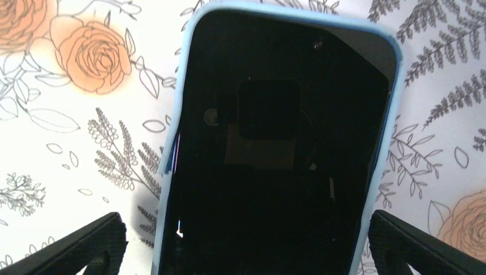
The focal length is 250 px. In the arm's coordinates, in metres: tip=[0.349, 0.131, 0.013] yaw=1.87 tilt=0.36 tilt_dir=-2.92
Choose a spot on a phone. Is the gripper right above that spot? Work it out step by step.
Phone: at (275, 172)
Where the gripper would land: (248, 223)
Gap right in the image ≈ 0.011 m
Gap up in the image ≈ 0.021 m
Image right, in the arm's axes = (cos(yaw), sin(yaw)) = (cos(1.87), sin(1.87)) = (-0.295, 0.956)
Image up, in the arm's axes = (-sin(yaw), cos(yaw)) = (-0.956, -0.295)
Move = gap right × image right + gap up × image up = 0.011 × (-0.295, 0.956) + 0.021 × (-0.956, -0.295) = (-0.023, 0.004) m
New position = tip + move = (0.349, 0.131) + (-0.023, 0.004) = (0.326, 0.135) m
Length of the move = √((-0.023)² + 0.004²) = 0.023 m
Lined up (within 0.02 m)? 0.023 ≥ 0.02, so no
